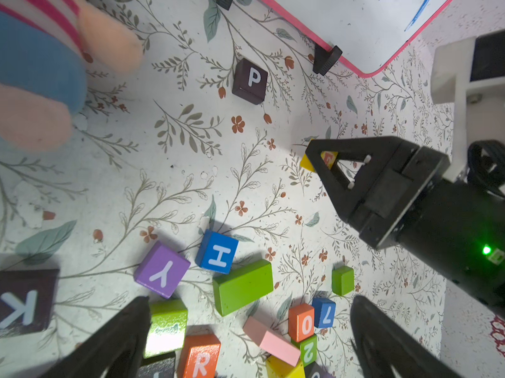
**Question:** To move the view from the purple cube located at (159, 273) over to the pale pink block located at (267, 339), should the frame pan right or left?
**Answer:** Right

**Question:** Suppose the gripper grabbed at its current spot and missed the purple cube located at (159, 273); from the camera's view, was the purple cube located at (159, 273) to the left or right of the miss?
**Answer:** Left

